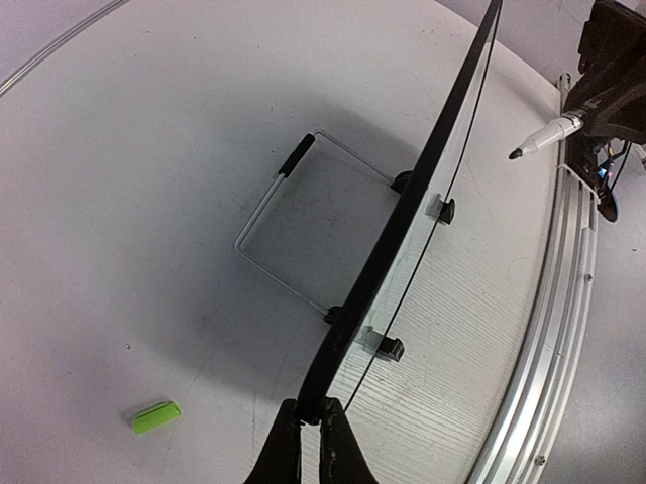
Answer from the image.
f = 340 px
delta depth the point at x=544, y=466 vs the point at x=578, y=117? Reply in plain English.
I'd say 14.0 centimeters.
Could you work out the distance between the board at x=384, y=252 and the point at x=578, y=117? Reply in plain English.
About 13.2 centimeters, straight-line.
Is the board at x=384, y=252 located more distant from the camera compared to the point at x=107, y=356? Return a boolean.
false
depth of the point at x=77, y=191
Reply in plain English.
Around 28.2 centimeters.
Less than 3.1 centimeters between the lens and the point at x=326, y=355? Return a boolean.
false
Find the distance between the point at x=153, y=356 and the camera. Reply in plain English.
It's 24.9 centimeters away.
